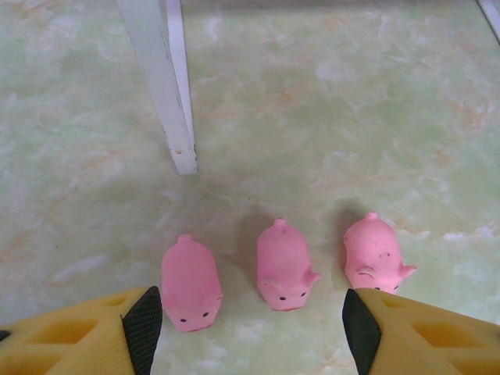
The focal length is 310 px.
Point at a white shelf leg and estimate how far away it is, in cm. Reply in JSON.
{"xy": [144, 23], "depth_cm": 9.4}
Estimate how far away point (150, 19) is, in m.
0.094
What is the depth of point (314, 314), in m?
0.178
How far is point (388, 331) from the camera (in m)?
0.066
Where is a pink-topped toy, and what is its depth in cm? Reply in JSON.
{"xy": [373, 265], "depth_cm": 16.5}
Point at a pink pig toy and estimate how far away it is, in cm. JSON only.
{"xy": [191, 296], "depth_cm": 15.2}
